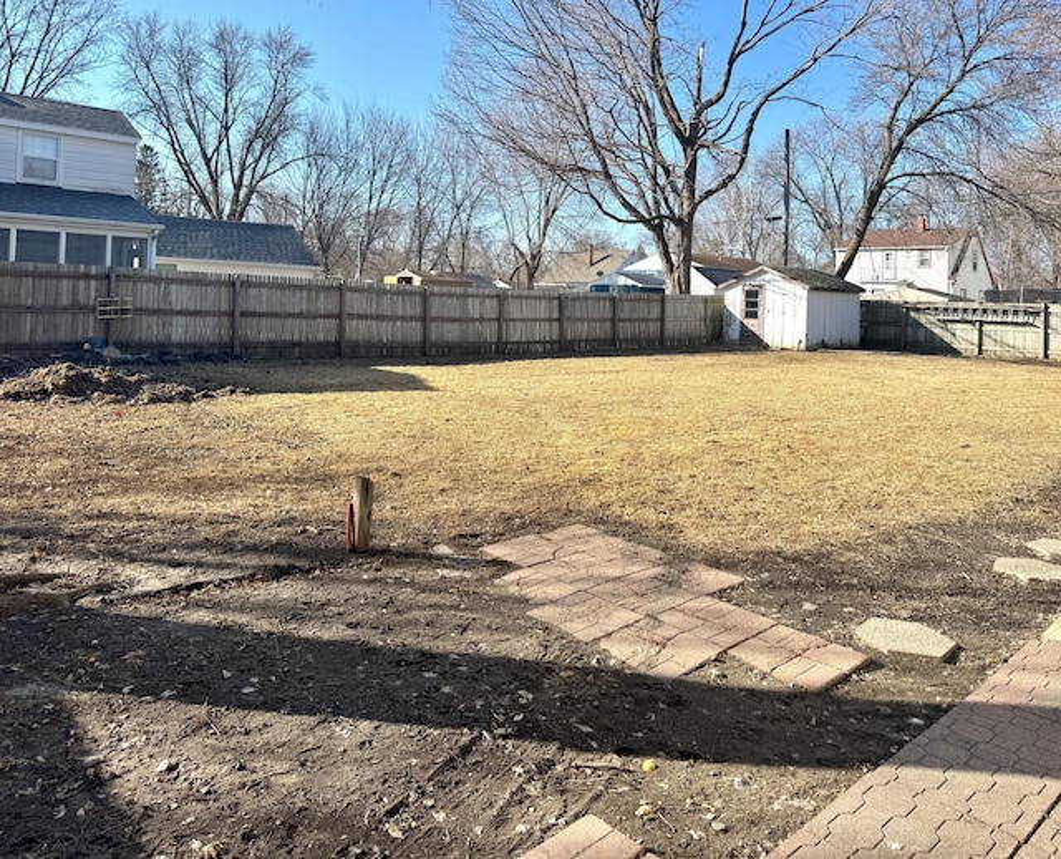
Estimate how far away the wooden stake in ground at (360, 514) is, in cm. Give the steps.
Edges: (362, 476), (356, 553)
Real size ≈ 39.1 cm
Size in pixels = √((362 - 356)² + (553 - 476)²) = 77 px
Focal length ≈ 810 px
Distance from the camera = focal length × real size / size in pixels = 810 × 39.1 / 77 = 411.3 cm
